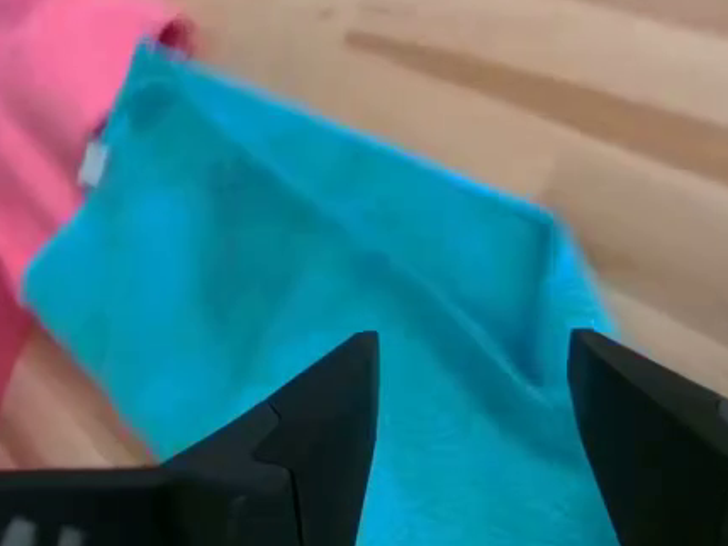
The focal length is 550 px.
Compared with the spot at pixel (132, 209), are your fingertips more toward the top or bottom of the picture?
Bottom.
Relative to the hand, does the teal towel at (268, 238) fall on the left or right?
Left.
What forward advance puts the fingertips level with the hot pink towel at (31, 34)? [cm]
22.2 centimeters.
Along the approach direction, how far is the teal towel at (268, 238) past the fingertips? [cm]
13.1 centimeters.
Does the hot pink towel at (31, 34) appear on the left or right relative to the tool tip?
Left.
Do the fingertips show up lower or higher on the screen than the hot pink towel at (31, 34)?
Lower.
